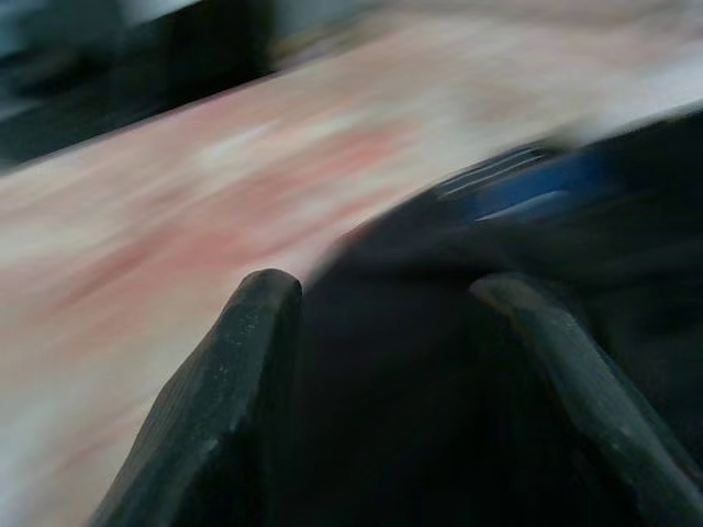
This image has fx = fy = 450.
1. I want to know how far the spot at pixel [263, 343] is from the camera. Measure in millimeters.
68
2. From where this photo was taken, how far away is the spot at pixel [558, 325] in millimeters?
71
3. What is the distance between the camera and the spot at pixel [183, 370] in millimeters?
63
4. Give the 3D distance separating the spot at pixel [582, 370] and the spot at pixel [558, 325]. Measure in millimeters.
9
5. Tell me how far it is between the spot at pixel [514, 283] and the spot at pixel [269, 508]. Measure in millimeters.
54
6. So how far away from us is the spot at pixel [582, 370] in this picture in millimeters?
64
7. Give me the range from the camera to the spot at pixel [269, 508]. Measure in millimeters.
62
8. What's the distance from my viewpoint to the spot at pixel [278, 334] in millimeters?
71
